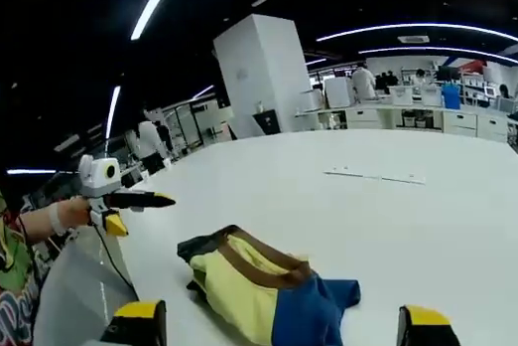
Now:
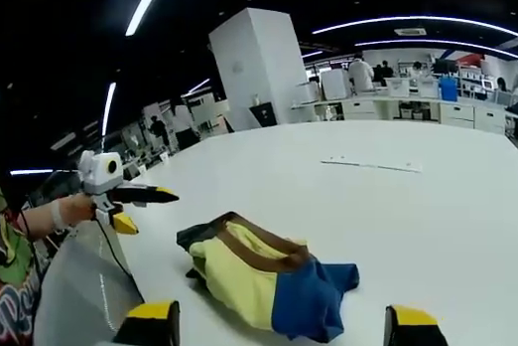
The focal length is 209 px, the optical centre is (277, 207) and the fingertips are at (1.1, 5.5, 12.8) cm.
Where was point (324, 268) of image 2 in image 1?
[325, 284]
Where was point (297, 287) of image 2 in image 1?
[298, 304]
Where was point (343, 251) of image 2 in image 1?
[344, 264]
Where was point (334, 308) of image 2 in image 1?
[335, 326]
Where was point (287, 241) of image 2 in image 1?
[288, 256]
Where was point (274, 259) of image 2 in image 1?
[275, 275]
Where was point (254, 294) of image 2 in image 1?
[254, 310]
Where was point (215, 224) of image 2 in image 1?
[217, 237]
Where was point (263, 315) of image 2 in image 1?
[263, 331]
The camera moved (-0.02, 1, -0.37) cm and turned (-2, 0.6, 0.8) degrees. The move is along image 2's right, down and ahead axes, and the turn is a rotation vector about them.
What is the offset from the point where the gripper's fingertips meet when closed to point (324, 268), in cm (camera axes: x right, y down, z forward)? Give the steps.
Match in image 1: (325, 284)
Lens distortion: small
Corrected for the turn = (325, 284) rotated by (2, -0.6, -0.8) degrees = (323, 275)
Disparity in y = 275 - 268 = 7 px, too small to triangulate
Depth ≈ 24.6 cm
Right of the camera ≈ 5.7 cm
Down from the camera ≈ 7.5 cm
Offset = (right, down, depth) - fingertips = (5.7, 7.5, 24.6) - (1.1, 5.5, 12.8) = (4.6, 2.0, 11.8) cm
Is that point where the fingertips would close? no
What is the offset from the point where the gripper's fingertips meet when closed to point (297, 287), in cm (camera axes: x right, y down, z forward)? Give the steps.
Match in image 1: (298, 304)
Lens distortion: small
Corrected for the turn = (298, 304) rotated by (2, -0.6, -0.8) degrees = (297, 295)
Disparity in y = 295 - 287 = 8 px, too small to triangulate
Depth ≈ 20.4 cm
Right of the camera ≈ 2.0 cm
Down from the camera ≈ 8.3 cm
Offset = (right, down, depth) - fingertips = (2.0, 8.3, 20.4) - (1.1, 5.5, 12.8) = (0.9, 2.8, 7.6) cm
Is that point where the fingertips would close? no
